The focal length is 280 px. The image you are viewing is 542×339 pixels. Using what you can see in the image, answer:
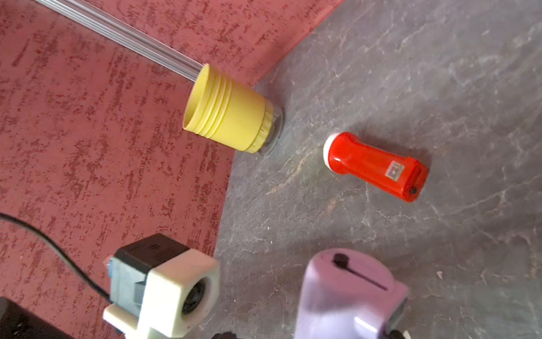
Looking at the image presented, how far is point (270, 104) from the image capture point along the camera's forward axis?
0.550 meters

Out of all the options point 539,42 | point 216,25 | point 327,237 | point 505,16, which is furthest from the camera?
point 216,25

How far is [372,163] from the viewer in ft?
0.910

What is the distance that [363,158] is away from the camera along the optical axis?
0.288 metres

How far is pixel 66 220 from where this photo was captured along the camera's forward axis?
0.602 meters

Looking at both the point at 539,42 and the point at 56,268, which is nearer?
the point at 539,42

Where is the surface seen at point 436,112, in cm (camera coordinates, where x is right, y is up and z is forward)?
(16.6, 5.3, 26.8)

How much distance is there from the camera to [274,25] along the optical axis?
2.039 feet

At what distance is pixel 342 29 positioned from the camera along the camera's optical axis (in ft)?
1.540

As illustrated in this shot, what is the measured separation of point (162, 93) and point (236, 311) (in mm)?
530

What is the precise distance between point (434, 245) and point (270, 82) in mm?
532

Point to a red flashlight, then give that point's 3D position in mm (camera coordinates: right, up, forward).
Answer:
(376, 165), at (107, 3, 273)

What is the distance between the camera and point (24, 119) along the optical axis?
1.990ft

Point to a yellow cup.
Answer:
[228,121]

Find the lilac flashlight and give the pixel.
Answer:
[338, 335]

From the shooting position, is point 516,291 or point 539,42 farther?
point 539,42

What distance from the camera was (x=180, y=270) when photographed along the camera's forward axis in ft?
0.465

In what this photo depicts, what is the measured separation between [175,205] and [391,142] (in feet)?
1.827

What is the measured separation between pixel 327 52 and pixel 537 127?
35.6 centimetres

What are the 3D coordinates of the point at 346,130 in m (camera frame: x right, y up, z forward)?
(0.105, 0.050, 0.383)
